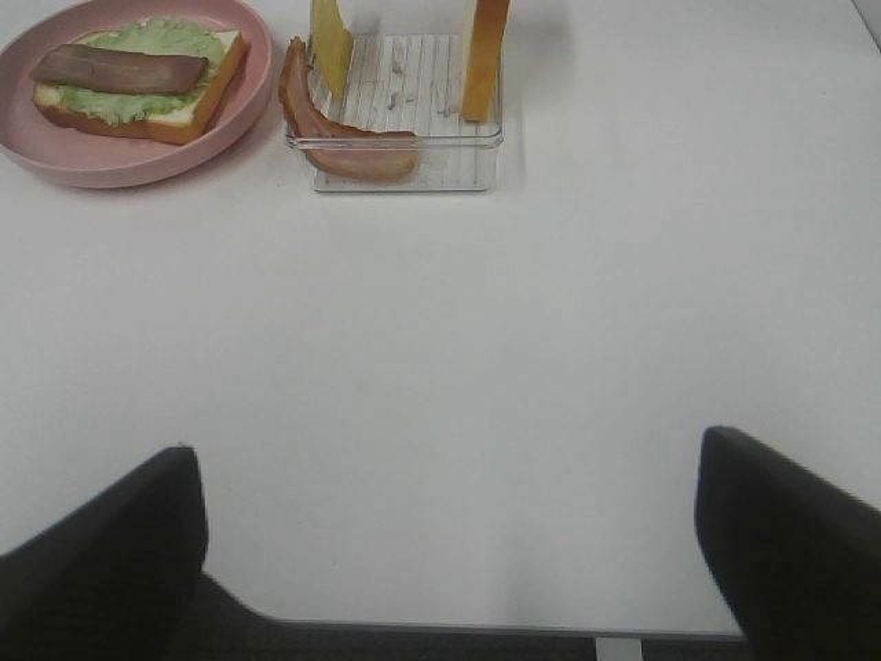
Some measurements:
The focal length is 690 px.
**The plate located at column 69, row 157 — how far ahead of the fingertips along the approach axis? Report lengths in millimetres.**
approx. 372mm

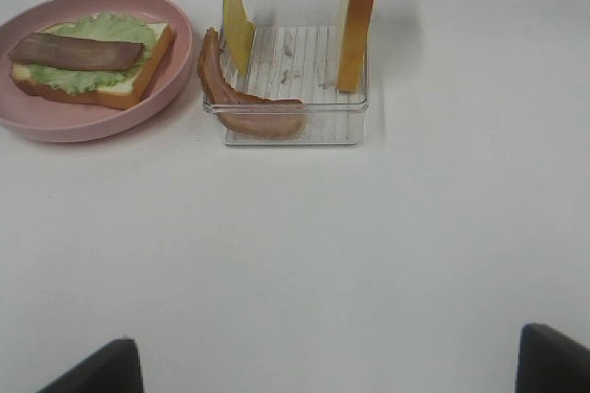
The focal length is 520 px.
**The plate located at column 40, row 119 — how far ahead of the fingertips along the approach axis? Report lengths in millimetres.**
approx. 371mm

